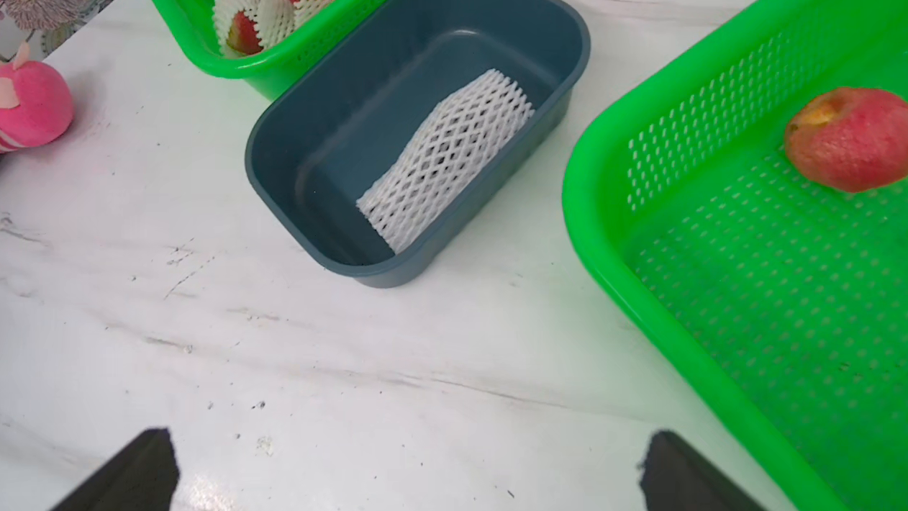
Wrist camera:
Quick one: in the image, is the bare red apple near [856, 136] right of the blue bin near [468, 19] or left of it?
Answer:
right
Taking the blue bin near [468, 19] as the starting point, is the bare red apple up or down in the frame?
Answer:
down
Okay, so there's the bare red apple. Is the blue bin near [468, 19] farther from the camera than that, or closer?
Answer:
farther
